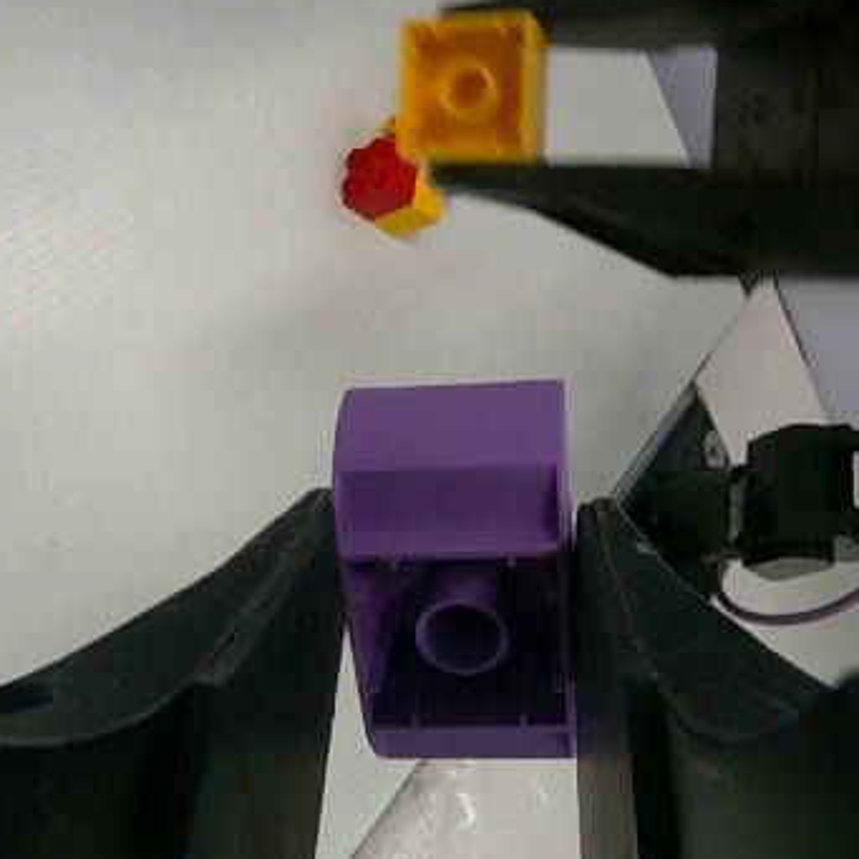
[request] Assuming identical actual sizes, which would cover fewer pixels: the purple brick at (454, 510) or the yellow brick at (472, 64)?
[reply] the yellow brick
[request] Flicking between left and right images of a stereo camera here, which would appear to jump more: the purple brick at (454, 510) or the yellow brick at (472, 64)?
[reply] the purple brick
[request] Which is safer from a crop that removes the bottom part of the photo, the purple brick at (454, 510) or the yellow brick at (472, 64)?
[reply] the yellow brick
